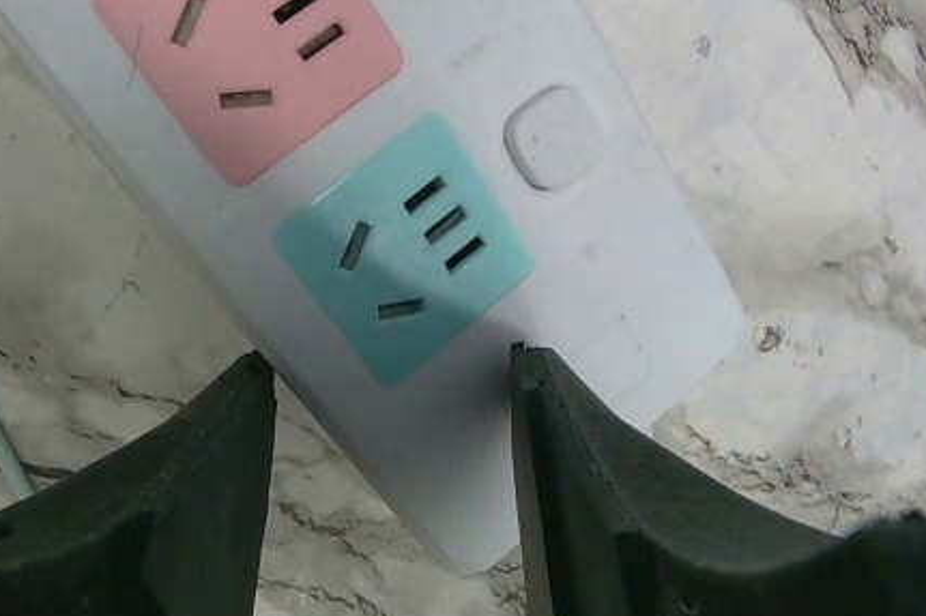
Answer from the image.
**If I wanted my jaws lined up with the socket located at x=248, y=22, how far would I slide sideways?
Options: 21 millimeters to the right | 21 millimeters to the left**
21 millimeters to the left

**gripper pushed 11 millimeters where it points... still short of the socket located at x=248, y=22?
Options: Yes | No**
Yes

**How far must the jaws travel forward to reach the level of the teal outlet?**
7 millimeters

